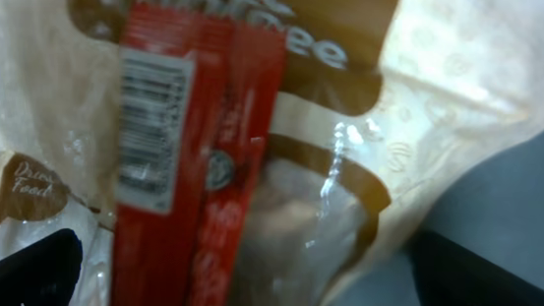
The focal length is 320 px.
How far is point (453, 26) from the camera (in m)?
0.071
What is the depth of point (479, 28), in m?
0.072
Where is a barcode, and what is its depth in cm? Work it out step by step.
Position in the image: (156, 74)
Endpoints: (134, 205), (159, 55)
Span in the image = sqrt((159 - 134)^2 + (205 - 55)^2) = 152 px
Physical span ≈ 3.1 cm
Distance = focal length * physical span / span in the image = 320 * 3.1 / 152 = 6.5 cm
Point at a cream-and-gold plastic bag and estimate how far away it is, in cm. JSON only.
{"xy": [420, 84], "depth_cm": 7.3}
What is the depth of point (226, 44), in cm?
6.0
